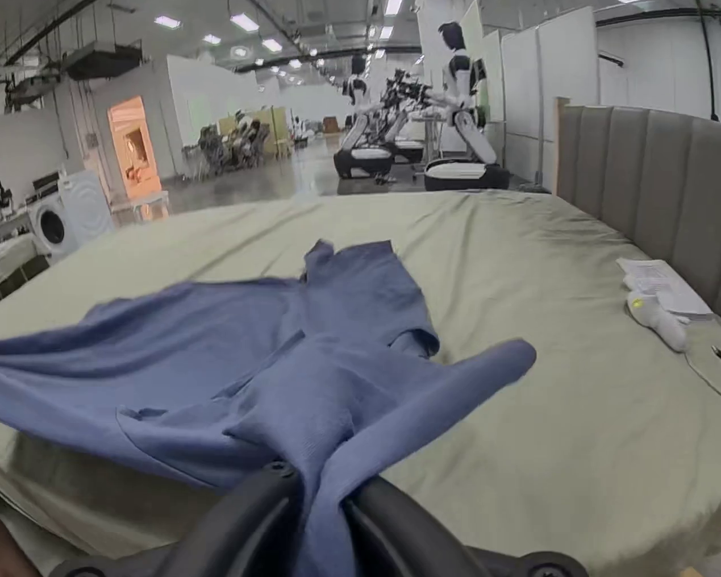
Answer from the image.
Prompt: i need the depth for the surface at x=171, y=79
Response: 5.447 m, roughly.

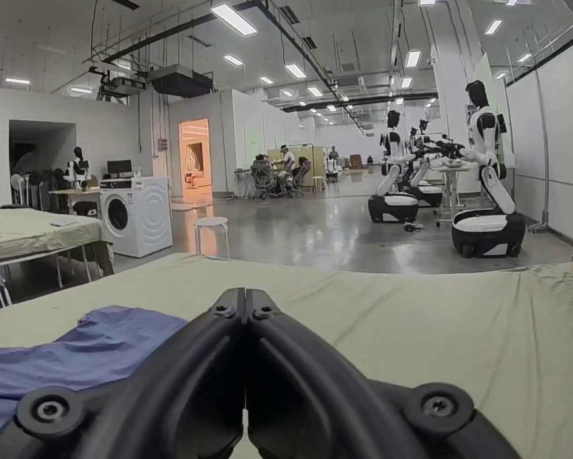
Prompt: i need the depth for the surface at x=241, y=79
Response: 8.522 m, roughly.

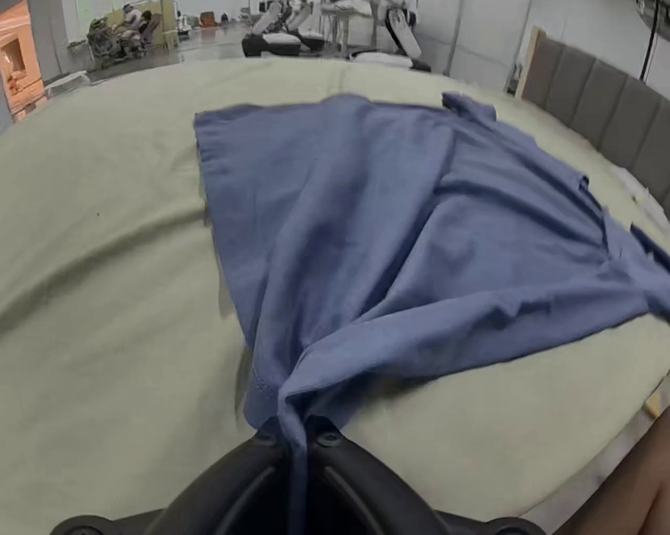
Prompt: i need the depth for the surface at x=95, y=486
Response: 0.074 m, roughly.

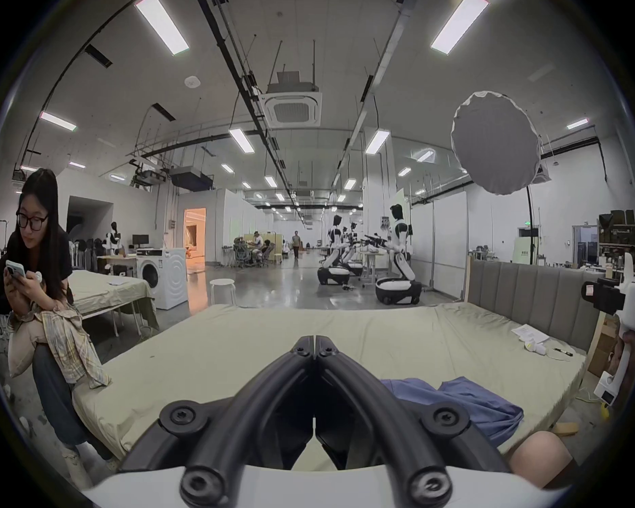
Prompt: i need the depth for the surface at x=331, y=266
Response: 4.588 m, roughly.

